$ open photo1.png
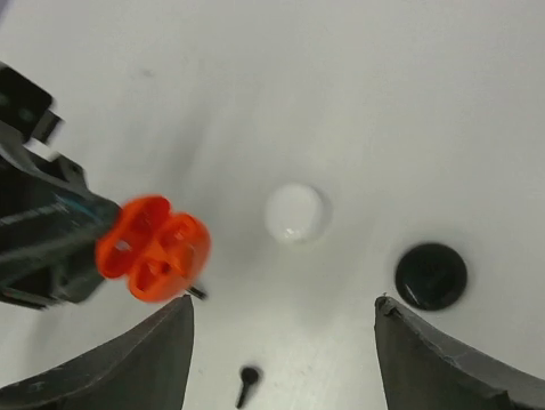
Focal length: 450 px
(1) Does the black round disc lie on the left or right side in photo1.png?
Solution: right
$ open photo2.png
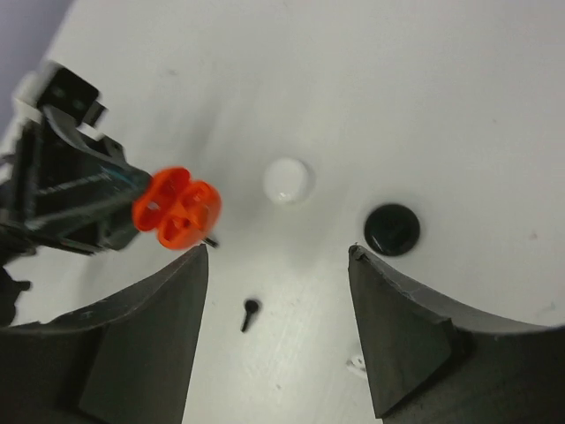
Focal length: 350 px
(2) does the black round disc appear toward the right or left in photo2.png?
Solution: right
